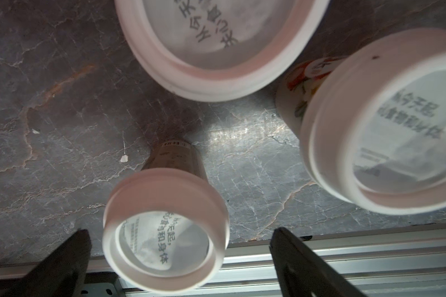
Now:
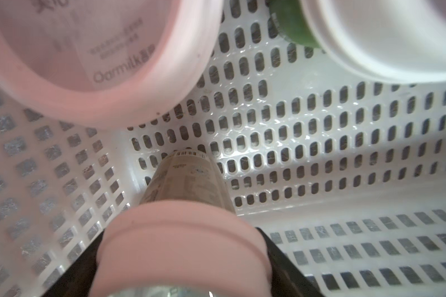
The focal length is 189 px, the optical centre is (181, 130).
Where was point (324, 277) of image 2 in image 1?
out of view
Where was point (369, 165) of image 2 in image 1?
out of view
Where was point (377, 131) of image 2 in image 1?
out of view
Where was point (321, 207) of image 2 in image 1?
out of view
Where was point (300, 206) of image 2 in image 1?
out of view
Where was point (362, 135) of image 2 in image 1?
out of view
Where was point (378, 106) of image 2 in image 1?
out of view
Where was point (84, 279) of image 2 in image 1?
on the gripper
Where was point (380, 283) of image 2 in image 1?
out of view
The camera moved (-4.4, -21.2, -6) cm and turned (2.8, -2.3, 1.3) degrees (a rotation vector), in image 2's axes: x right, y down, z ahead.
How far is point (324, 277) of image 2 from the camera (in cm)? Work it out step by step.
Match in image 1: out of view, so can't triangulate
Depth by eye ≈ 11.6 cm
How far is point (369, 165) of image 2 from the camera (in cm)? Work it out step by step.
Match in image 1: out of view, so can't triangulate
Depth by eye ≈ 13.4 cm
